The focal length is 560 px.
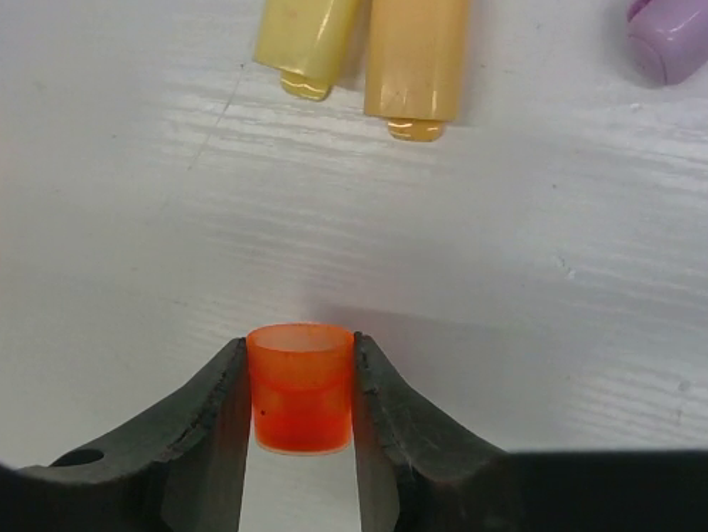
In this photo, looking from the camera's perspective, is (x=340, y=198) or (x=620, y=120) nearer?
(x=620, y=120)

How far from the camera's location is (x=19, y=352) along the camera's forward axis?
206mm

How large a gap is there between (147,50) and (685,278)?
0.550 ft

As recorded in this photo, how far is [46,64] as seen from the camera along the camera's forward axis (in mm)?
181

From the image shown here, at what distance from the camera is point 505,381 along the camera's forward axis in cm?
16.6

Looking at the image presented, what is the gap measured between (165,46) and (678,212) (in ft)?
0.500

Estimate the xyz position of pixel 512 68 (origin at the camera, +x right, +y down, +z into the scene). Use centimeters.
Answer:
(4.1, -5.1, 15.0)

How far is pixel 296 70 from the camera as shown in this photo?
0.146 meters

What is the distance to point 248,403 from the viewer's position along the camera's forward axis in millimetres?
117

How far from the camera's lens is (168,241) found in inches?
7.18

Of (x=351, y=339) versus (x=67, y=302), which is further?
(x=67, y=302)

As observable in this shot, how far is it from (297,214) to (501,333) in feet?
0.227

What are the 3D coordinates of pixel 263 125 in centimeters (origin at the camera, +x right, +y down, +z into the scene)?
(-2.7, -4.2, 16.8)

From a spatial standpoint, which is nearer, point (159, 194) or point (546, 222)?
point (546, 222)

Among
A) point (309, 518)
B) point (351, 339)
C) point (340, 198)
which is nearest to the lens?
point (351, 339)

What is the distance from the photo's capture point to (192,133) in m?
0.174

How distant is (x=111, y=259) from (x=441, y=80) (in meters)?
0.123

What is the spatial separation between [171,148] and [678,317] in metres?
0.154

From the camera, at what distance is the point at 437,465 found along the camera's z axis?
6.9 cm

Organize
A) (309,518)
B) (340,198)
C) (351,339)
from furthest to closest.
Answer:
(309,518)
(340,198)
(351,339)

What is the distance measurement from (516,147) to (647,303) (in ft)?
0.178

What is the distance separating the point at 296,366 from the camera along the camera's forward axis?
128 mm

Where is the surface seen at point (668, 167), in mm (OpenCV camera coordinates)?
(79, -25, 146)
